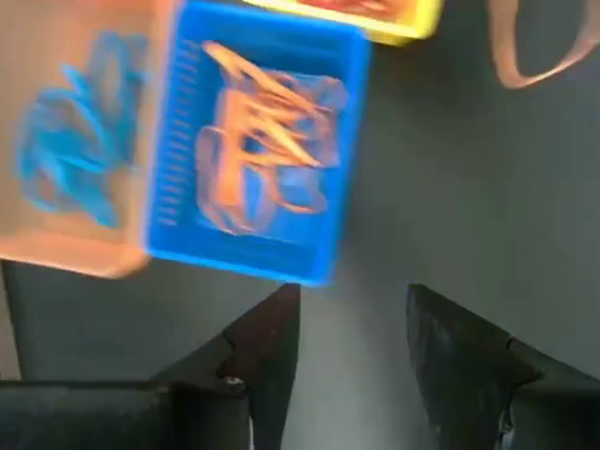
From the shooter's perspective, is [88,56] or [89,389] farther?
[88,56]

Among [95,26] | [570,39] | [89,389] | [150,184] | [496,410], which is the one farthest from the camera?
[95,26]

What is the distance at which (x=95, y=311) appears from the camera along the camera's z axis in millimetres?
318

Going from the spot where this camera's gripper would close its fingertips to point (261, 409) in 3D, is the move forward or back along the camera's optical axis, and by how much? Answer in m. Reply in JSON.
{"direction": "back", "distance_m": 0.046}

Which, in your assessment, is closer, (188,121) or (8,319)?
(188,121)

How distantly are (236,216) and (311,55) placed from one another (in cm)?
12.1

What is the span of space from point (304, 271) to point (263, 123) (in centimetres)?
10.4

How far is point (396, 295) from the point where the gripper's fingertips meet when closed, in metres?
0.194

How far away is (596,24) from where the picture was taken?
26.6 cm

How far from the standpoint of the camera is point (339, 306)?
0.976 feet

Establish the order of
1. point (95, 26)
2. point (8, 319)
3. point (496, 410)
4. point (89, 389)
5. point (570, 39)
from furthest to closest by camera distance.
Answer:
point (8, 319) → point (95, 26) → point (570, 39) → point (496, 410) → point (89, 389)

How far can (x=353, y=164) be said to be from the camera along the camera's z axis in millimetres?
290

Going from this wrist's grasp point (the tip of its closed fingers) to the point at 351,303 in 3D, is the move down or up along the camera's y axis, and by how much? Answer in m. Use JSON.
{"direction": "down", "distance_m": 0.037}

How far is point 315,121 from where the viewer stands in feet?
0.906

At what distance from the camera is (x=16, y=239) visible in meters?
0.281

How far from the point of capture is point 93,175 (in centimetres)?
29.9

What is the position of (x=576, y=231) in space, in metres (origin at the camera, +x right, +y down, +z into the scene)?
(0.197, 0.005, 0.276)

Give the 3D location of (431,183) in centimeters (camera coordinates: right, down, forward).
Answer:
(9.4, -3.0, 28.5)

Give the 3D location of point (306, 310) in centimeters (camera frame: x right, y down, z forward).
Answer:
(0.5, 6.4, 30.0)

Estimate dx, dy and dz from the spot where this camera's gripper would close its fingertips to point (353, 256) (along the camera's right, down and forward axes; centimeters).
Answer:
(2.3, 0.3, 18.5)

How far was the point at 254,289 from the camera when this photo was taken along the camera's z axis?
0.304 meters

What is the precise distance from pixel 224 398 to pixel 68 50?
33.7 cm

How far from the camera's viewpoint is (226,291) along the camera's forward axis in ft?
1.005

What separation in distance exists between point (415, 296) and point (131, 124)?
0.875ft

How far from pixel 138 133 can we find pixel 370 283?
7.92 inches

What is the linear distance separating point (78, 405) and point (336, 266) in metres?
0.265

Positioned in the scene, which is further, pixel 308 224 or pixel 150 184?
pixel 308 224
